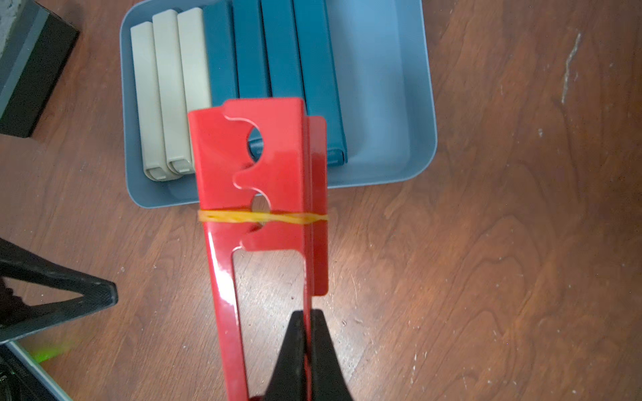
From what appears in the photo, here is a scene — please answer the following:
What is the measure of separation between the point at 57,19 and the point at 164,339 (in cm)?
37.8

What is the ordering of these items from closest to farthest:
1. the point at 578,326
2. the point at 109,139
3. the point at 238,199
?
the point at 238,199 < the point at 578,326 < the point at 109,139

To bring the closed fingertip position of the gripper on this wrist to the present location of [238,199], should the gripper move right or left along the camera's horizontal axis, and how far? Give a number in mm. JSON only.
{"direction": "left", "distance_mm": 33}

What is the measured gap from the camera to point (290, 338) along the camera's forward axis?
78mm

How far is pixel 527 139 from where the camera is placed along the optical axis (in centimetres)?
18.7

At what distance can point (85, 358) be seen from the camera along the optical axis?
27.5cm

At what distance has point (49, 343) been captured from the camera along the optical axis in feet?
0.943

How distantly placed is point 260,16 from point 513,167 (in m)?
0.250

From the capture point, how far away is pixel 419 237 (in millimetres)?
201

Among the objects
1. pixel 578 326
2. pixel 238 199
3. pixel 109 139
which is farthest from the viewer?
pixel 109 139

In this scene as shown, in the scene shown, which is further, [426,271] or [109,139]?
[109,139]

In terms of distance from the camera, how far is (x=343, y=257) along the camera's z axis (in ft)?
0.699

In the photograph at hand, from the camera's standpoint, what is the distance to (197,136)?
3.75 inches

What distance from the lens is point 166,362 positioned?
25.0 centimetres

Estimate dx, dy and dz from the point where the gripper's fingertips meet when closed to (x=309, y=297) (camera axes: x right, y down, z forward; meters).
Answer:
(-0.002, -0.015, -0.007)

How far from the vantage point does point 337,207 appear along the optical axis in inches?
8.44

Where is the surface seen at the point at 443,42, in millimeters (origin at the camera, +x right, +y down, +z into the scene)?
(117, -130, 200)

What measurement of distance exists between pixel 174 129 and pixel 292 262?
16.2 centimetres

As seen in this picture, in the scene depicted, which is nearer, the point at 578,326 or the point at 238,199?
the point at 238,199

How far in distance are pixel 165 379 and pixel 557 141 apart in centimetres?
43.6

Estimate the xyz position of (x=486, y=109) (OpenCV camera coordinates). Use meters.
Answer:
(0.149, -0.072, 0.193)

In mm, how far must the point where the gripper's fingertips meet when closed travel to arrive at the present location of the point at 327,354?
25

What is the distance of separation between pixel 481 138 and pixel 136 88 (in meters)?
0.323

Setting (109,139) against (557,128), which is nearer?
(557,128)

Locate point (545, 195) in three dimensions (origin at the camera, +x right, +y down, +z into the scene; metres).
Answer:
(0.190, -0.003, 0.183)

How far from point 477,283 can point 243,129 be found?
217 mm

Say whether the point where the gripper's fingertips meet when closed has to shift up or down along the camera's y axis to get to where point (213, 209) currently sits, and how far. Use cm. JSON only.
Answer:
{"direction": "up", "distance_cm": 4.6}
